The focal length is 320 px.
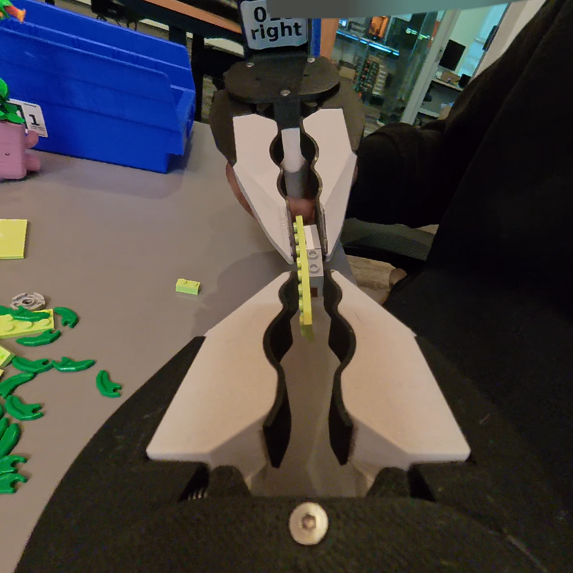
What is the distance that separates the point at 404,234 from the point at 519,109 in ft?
0.86

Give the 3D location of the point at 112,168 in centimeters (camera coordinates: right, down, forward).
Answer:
(-18.8, -12.8, 38.1)

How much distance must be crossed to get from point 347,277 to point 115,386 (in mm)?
218

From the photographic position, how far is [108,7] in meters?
1.50

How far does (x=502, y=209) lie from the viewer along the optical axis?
0.21 metres

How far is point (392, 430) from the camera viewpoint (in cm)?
6.5

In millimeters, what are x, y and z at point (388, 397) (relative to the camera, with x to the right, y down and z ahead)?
(24, 26, 72)

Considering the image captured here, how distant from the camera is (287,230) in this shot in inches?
6.00

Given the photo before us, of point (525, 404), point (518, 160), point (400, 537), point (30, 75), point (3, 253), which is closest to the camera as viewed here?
point (400, 537)

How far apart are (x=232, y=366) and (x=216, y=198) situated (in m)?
0.33

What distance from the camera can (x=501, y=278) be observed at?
204mm

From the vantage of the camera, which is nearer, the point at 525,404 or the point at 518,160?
the point at 525,404

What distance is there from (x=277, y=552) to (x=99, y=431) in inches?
1.80

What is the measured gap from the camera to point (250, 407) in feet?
0.24

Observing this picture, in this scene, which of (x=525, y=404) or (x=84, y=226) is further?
(x=84, y=226)

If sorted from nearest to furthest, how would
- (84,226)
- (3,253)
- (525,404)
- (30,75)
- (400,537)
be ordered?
1. (400,537)
2. (525,404)
3. (3,253)
4. (84,226)
5. (30,75)

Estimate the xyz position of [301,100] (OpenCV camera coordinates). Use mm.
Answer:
(11, -112, 202)

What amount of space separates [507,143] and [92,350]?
29.7cm

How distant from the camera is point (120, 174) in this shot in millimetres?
375

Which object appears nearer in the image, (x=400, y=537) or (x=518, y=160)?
(x=400, y=537)

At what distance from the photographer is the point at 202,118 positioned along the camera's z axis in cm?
255.1

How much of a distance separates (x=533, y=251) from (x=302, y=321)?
0.16 metres

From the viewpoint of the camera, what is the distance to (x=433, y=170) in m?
0.34
